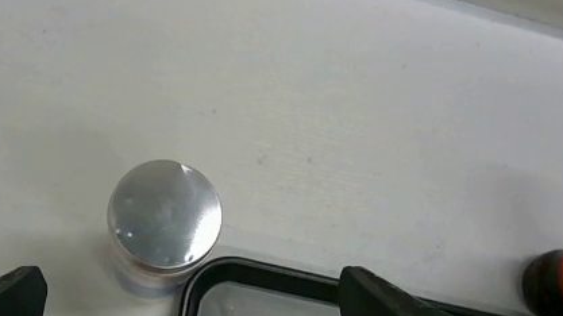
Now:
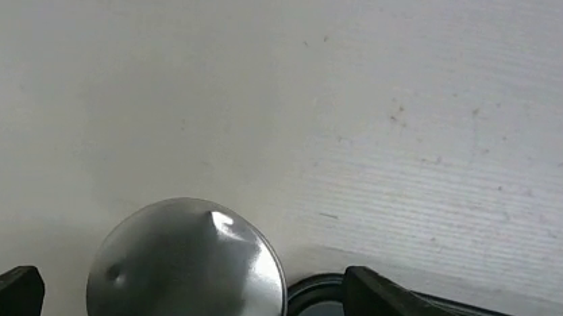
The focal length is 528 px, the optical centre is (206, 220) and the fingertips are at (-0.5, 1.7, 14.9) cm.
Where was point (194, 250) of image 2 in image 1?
[173, 184]
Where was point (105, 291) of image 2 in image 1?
[122, 207]
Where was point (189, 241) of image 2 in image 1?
[170, 179]
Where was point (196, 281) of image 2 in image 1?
[176, 201]
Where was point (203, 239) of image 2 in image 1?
[177, 178]
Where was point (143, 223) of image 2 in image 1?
[142, 170]
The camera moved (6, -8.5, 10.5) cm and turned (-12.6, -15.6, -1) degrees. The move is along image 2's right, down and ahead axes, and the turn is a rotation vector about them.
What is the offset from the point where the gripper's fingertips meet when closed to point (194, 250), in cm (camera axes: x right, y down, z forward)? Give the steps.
Match in image 1: (173, 184)
Lens distortion: small
With the camera's turn undone = (173, 184) rotated by (12.6, 15.6, 1) degrees = (322, 61)
Shift in y = 61 - 250 = -189 px
Pixels from centre = 61 - 220 = -159 px
Depth = (focal length × move down - pixels from centre × move ahead) / shift = (528 × (-8.5) - (-159) × 10.5) / (-189) = (-4488 - (-1669.5)) / (-189) = -2818.5 / (-189) = 14.9 cm
Right of the camera = (x - centre x) × depth / focal length = (194 - 206) × 14.9 / 528 = -0.3 cm
Down from the camera = (y - centre y) × depth / focal length = (250 - 220) × 14.9 / 528 = 0.8 cm
Offset = (right, down, depth) - fingertips = (-0.3, 0.8, 14.9) - (-0.5, 1.7, 14.9) = (0.2, -0.9, 0.0) cm
Between the fingers? maybe
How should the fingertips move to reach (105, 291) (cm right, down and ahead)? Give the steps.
Match in image 1: (122, 207)
Lens distortion: small
With the camera's turn undone = (122, 207) rotated by (12.6, 15.6, 1) degrees = (268, 88)
Shift in y = 88 - 291 = -203 px
Pixels from centre = 88 - 220 = -132 px
Depth = (focal length × move down - pixels from centre × move ahead) / shift = (528 × (-8.5) - (-132) × 10.5) / (-203) = (-4488 - (-1386)) / (-203) = -3102 / (-203) = 15.3 cm
Right of the camera = (x - centre x) × depth / focal length = (105 - 206) × 15.3 / 528 = -2.9 cm
Down from the camera = (y - centre y) × depth / focal length = (291 - 220) × 15.3 / 528 = 2.1 cm
Offset = (right, down, depth) - fingertips = (-2.9, 2.1, 15.3) - (-0.5, 1.7, 14.9) = (-2.4, 0.4, 0.4) cm
Between the fingers? maybe
